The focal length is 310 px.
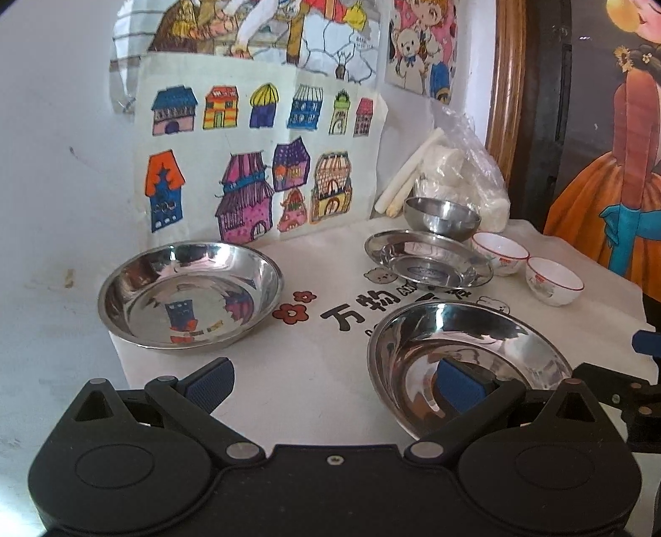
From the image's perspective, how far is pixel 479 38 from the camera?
21.93 inches

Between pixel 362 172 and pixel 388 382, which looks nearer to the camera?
pixel 388 382

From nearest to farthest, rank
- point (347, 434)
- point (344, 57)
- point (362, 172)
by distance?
point (347, 434)
point (344, 57)
point (362, 172)

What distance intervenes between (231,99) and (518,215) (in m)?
0.879

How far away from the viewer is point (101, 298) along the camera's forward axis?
0.691 ft

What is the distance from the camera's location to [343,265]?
1.222 feet

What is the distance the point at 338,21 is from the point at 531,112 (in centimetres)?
68.9

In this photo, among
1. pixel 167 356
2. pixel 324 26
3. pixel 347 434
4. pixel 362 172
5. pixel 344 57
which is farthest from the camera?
pixel 362 172

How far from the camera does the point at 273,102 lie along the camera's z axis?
0.327 m

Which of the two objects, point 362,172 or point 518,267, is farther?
point 362,172

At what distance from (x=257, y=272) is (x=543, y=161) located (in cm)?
88.3

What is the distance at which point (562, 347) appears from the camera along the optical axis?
25.4cm

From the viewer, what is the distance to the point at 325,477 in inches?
1.98

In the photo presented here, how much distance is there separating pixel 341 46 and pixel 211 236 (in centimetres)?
30.9

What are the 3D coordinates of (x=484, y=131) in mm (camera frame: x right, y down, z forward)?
(370, -337, 647)

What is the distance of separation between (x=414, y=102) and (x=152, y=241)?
1.622 feet

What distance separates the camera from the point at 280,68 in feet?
1.019

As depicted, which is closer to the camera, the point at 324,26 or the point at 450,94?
the point at 324,26

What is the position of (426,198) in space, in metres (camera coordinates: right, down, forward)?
(0.163, -0.120, 0.509)

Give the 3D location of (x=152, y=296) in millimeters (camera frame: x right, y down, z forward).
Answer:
(-161, 24, 251)

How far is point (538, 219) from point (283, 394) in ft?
3.052

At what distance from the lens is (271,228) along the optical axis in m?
0.403

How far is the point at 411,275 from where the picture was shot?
367 mm
